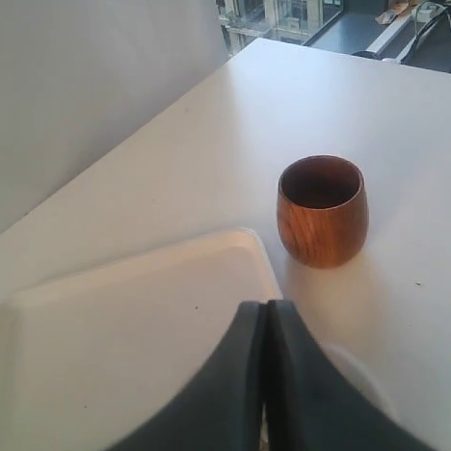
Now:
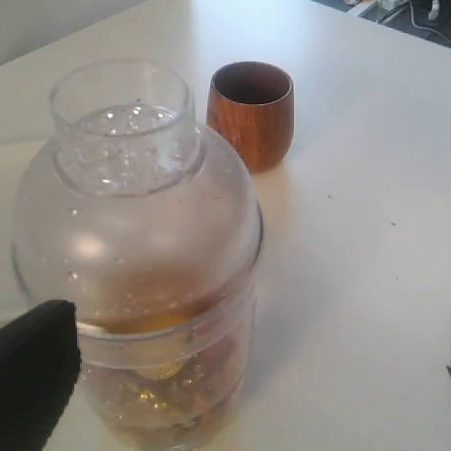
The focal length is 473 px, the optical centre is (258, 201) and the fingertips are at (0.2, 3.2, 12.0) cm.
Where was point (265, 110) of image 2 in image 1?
[339, 211]
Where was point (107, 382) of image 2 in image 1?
out of view
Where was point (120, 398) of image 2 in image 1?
out of view
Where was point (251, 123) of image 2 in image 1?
[325, 226]
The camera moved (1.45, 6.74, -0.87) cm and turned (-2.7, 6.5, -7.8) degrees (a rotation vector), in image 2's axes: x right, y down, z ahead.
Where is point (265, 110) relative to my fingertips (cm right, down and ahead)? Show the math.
Match in image 1: (339, 211)
Lens distortion: small
Without the rotation = (339, 211) rotated by (2.7, -6.5, 7.8) degrees = (284, 196)
Parallax in y = 196 - 110 = 86 px
Pixels from centre = 196 - 201 = -5 px
Depth = (focal length * move down - pixels from centre * move ahead) / parallax = (473 * 6.74 - (-5) * (-0.87)) / 86 = (3188.02 - 4.35) / 86 = 3183.67 / 86 = 37.0 cm
Right of the camera = (x - centre x) * depth / focal length = (265 - 258) * 37.0 / 473 = 0.5 cm
Down from the camera = (y - centre y) * depth / focal length = (110 - 201) * 37.0 / 473 = -7.1 cm
From the fingertips = (right, down, depth) - fingertips = (0.5, -7.1, 37.0) - (0.2, 3.2, 12.0) = (0.3, -10.3, 25.0) cm
If I closed now, would that point be between the fingertips? no
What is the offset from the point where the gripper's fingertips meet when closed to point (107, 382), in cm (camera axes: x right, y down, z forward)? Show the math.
Match in image 1: out of view, so can't triangulate
Estimated depth: about 23.3 cm
Right of the camera = (x - centre x) * depth / focal length = (107 - 258) * 23.3 / 473 = -7.4 cm
Down from the camera = (y - centre y) * depth / focal length = (382 - 201) * 23.3 / 473 = 8.9 cm
From the fingertips = (right, down, depth) - fingertips = (-7.4, 8.9, 23.3) - (0.2, 3.2, 12.0) = (-7.6, 5.7, 11.3) cm
If I closed now, would that point be between the fingertips? no
